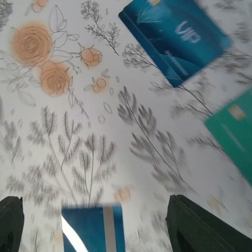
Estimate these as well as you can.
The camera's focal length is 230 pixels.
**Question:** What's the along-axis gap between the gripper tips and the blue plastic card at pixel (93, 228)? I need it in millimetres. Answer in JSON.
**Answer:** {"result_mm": 68}

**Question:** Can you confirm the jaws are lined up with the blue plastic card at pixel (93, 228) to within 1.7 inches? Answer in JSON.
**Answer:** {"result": false}

